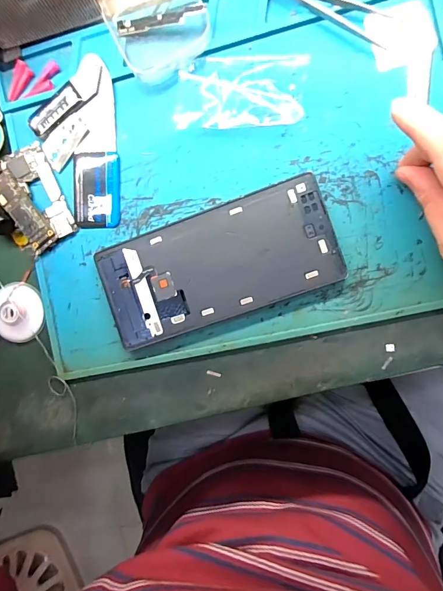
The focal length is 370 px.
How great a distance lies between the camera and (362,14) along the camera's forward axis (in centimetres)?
24.5

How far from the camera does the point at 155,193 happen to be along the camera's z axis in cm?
26.6

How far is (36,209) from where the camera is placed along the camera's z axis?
26.8 centimetres

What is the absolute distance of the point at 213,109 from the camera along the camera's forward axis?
9.89 inches

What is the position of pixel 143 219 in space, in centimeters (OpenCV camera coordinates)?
(-5.8, -5.5, 26.8)

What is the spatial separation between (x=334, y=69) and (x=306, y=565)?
0.366m

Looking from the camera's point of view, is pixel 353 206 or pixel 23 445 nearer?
pixel 353 206

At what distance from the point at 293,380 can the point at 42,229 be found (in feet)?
0.698

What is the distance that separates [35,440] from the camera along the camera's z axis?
27.6 cm

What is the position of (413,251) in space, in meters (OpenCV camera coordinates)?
(0.128, -0.029, 0.246)

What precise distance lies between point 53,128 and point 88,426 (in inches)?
8.85

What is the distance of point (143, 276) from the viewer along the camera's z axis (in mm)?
259

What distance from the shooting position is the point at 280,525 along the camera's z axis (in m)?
0.313

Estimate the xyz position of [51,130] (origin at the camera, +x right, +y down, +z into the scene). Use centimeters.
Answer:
(-12.6, -12.2, 27.0)

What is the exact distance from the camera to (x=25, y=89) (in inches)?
10.79

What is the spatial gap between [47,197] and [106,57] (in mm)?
109

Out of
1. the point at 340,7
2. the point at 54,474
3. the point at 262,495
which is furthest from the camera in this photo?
the point at 54,474

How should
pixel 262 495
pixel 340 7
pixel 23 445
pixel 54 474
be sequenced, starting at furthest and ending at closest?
pixel 54 474 → pixel 262 495 → pixel 23 445 → pixel 340 7

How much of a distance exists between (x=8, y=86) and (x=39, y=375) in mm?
221

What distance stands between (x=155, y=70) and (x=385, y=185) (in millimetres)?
177

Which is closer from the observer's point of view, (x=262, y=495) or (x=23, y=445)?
(x=23, y=445)

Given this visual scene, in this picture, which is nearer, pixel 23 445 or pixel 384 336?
pixel 384 336

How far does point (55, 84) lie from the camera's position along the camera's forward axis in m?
0.269
